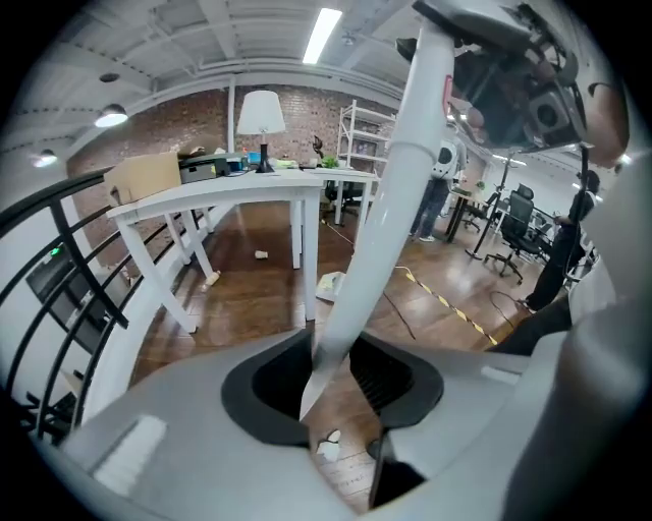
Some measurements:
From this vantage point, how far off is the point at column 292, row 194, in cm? 48.1 cm
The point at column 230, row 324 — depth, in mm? 792 mm
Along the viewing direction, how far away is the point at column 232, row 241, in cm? 158.8 cm
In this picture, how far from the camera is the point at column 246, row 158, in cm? 100.1 cm
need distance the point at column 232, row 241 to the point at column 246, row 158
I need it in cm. 94.7 cm
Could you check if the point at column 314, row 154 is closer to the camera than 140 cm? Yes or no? No
